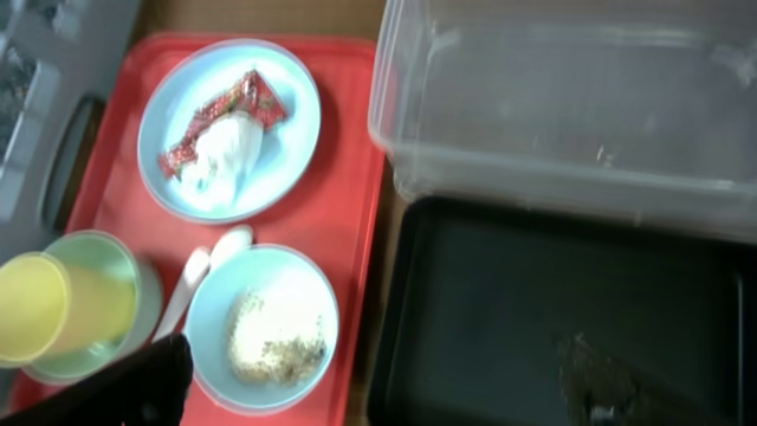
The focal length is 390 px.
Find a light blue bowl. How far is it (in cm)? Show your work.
Location: (269, 264)
Edge pixels: (220, 267), (305, 395)
Span in pixels = √((305 - 220)² + (395 - 267)²) = 154 px
Real span ≈ 11.8 cm
Depth = focal length · real span / span in pixels = 390 · 11.8 / 154 = 29.9 cm
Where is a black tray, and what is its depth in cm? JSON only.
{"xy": [516, 279], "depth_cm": 30.9}
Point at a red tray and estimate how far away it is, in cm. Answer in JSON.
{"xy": [319, 220], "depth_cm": 34.7}
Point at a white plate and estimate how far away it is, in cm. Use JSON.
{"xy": [206, 75], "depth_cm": 39.1}
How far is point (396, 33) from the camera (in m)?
0.27
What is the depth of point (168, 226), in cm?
36.9
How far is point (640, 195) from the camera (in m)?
0.24
